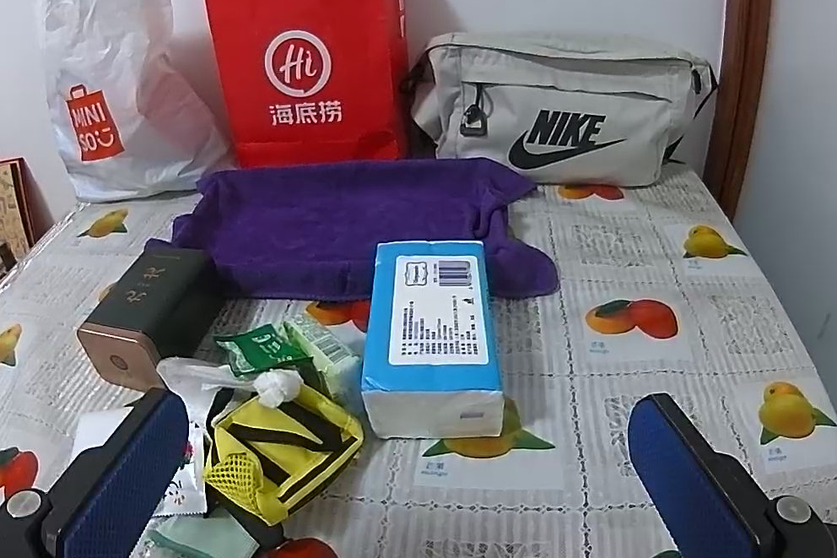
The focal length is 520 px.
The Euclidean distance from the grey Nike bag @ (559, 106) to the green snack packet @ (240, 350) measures 43.6cm.
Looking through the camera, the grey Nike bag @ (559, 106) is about 57.6cm away.
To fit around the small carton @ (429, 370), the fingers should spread 8.6cm.
